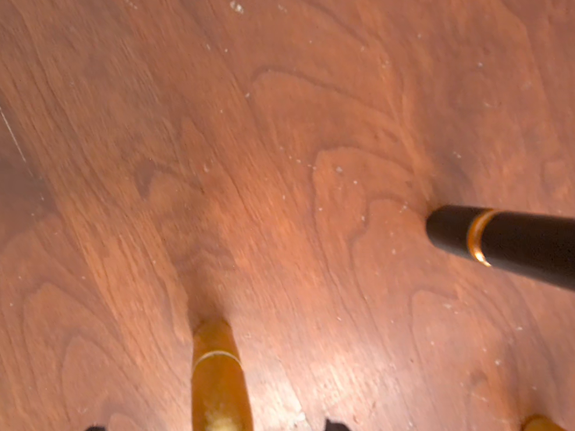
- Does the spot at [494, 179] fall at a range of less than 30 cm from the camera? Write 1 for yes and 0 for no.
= 1
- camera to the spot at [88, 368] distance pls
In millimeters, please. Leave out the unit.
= 163
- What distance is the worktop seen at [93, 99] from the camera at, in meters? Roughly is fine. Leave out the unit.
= 0.15
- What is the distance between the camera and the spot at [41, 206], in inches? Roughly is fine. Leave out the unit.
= 6
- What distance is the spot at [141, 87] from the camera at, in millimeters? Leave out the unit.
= 157
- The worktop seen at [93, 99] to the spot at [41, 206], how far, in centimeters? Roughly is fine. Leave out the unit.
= 5
